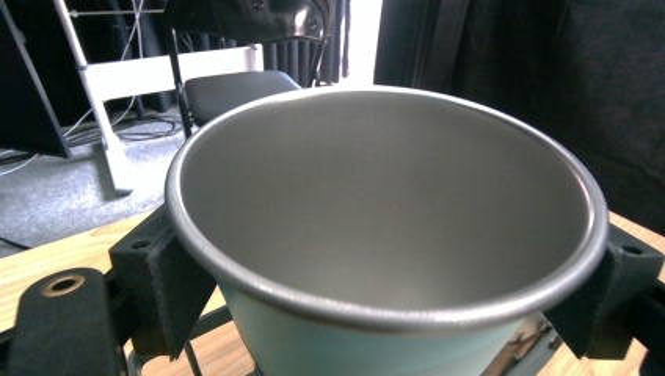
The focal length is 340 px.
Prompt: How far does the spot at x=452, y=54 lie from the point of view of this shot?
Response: 1445 mm from the camera.

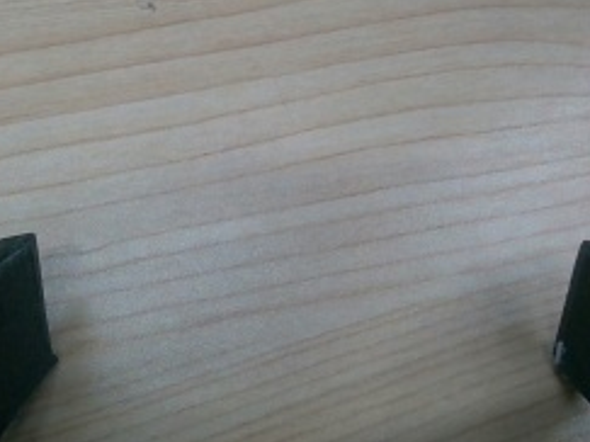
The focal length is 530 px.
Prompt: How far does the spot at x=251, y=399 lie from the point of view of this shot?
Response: 92 mm from the camera.

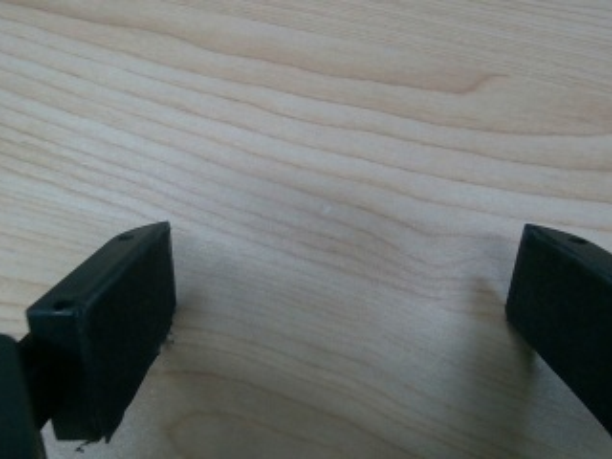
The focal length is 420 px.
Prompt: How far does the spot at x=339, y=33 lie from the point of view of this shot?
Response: 149 mm from the camera.

